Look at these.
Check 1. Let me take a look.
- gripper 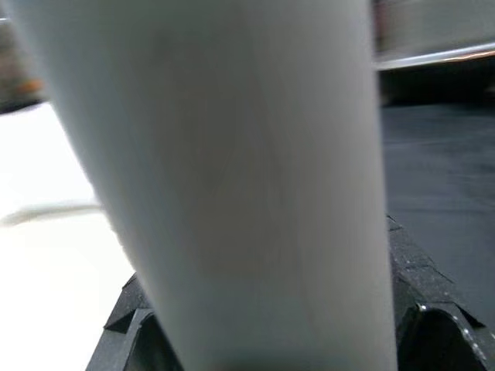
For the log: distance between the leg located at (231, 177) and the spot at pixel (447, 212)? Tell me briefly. Looks like 10.8 inches.
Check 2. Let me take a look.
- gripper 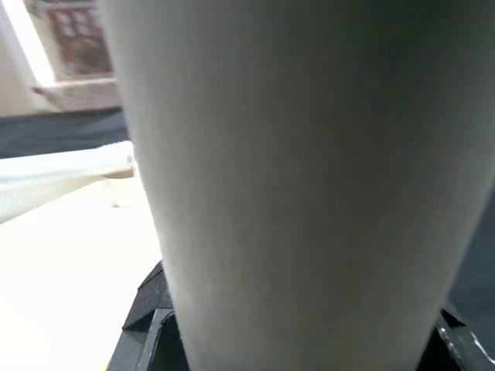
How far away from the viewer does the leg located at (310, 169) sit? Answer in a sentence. Its depth is about 1.7 inches.
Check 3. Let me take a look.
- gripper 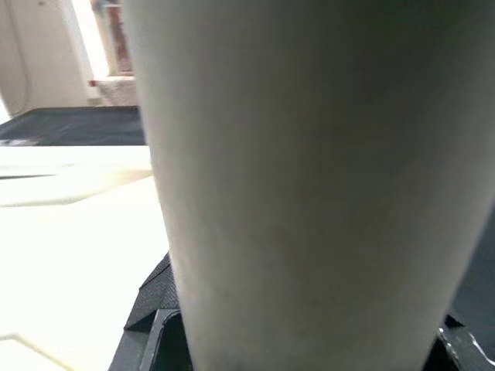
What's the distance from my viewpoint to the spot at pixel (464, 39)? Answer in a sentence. The spot at pixel (464, 39) sits about 1.5 inches away.
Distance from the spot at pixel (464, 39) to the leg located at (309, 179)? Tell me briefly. Best guess: 1.0 inches.
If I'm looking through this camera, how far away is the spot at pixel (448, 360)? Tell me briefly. About 2.4 inches.
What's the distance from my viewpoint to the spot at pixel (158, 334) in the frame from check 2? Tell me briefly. Roughly 2.4 inches.
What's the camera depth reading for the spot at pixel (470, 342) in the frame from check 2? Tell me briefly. 2.4 inches from the camera.
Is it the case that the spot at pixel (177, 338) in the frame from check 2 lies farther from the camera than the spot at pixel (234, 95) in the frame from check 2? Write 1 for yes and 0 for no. 1
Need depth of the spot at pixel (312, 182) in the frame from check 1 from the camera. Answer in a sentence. The spot at pixel (312, 182) in the frame from check 1 sits about 1.9 inches away.
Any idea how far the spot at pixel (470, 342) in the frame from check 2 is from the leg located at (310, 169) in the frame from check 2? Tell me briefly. 2.0 inches
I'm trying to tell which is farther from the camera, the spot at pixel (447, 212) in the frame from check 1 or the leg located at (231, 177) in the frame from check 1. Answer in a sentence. The spot at pixel (447, 212) in the frame from check 1 is further.
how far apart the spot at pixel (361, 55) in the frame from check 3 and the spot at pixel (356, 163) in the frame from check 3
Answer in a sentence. They're about 0.5 inches apart.
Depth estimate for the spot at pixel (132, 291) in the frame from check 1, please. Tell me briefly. Close to 2.8 inches.
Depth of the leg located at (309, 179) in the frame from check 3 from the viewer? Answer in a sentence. The leg located at (309, 179) in the frame from check 3 sits about 1.7 inches away.
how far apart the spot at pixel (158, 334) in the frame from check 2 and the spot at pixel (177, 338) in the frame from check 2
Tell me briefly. About 0.2 inches.
